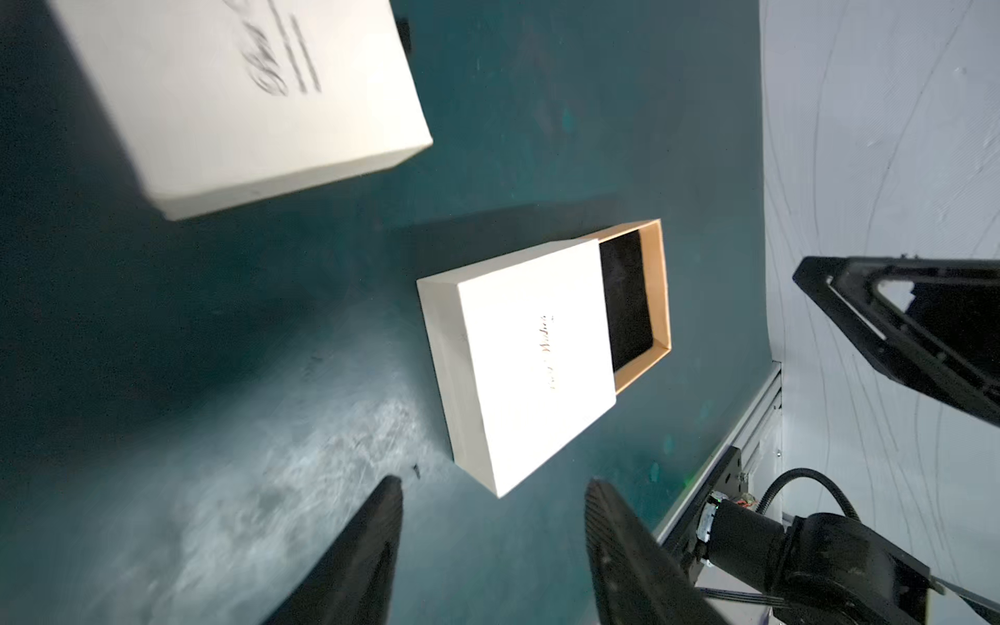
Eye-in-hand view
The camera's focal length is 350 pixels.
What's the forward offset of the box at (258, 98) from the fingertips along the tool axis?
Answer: 1.6 inches
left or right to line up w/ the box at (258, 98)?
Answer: left
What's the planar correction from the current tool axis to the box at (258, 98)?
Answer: left by 2.4 inches, then up by 3.6 inches
